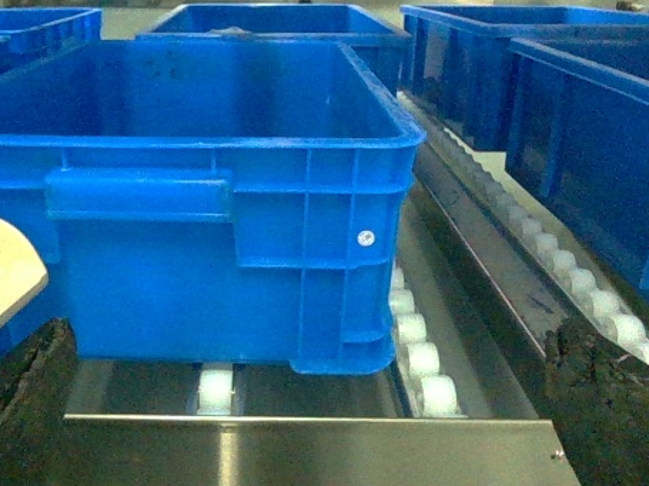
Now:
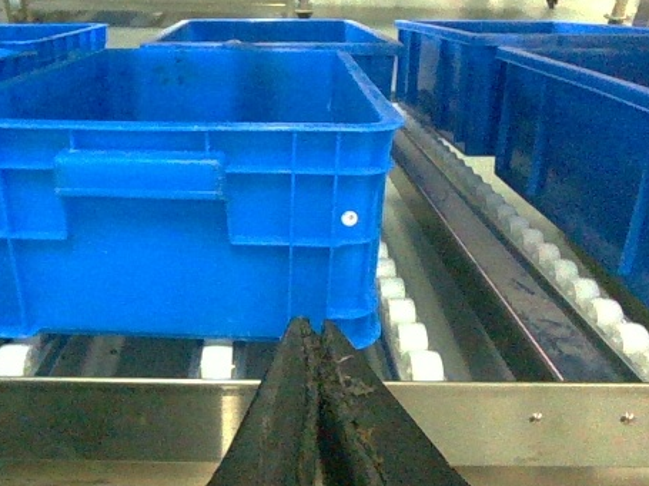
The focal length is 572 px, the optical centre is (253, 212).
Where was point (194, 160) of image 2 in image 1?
[200, 180]
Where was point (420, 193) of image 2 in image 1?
[428, 194]
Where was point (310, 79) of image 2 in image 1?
[314, 72]
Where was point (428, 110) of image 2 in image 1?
[434, 99]
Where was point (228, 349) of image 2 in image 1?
[228, 374]
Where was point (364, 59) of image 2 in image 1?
[370, 50]
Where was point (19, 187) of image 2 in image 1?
[5, 207]
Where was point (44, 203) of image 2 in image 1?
[34, 225]
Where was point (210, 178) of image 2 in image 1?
[217, 199]
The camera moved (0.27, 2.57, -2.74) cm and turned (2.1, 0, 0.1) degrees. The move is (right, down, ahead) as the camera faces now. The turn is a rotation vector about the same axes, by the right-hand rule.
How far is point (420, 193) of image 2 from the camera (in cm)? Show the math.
Same point in image 1: (428, 194)
Lens distortion: small
With the camera's turn undone = (428, 194) rotated by (-2.1, 0, -0.1) degrees = (428, 215)
Shift in y = 215 - 193 = 22 px
Pixels from centre = 215 - 212 = 3 px
Depth = (focal length * move down - pixels from centre * move ahead) / shift = (572 * 2.57 - 3 * (-2.74)) / 22 = (1470.04 - (-8.22)) / 22 = 1478.26 / 22 = 67.2 cm
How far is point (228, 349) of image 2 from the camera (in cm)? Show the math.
Same point in image 1: (228, 374)
Lens distortion: small
With the camera's turn undone = (228, 374) rotated by (-2.1, 0, -0.1) degrees = (228, 397)
Shift in y = 397 - 349 = 48 px
Pixels from centre = 397 - 212 = 185 px
Depth = (focal length * move down - pixels from centre * move ahead) / shift = (572 * 2.57 - 185 * (-2.74)) / 48 = (1470.04 - (-506.9)) / 48 = 1976.94 / 48 = 41.2 cm
